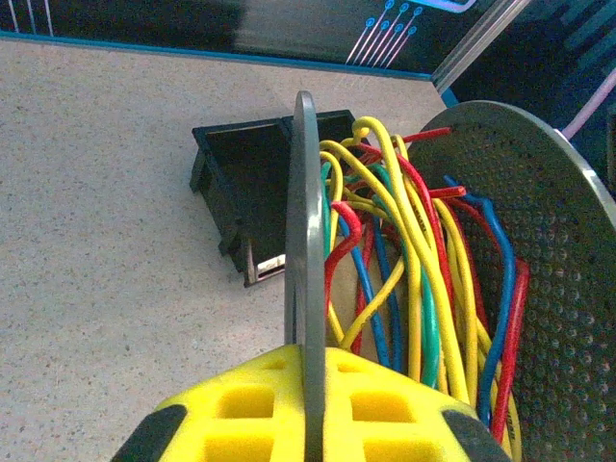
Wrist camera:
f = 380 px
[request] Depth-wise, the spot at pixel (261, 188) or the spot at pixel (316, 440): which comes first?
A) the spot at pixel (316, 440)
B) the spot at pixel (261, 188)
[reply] A
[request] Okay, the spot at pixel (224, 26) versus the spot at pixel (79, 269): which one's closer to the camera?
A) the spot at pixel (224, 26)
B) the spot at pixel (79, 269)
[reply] B
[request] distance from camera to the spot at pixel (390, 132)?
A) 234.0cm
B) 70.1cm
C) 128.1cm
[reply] B
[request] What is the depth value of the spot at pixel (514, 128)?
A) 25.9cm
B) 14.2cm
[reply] B
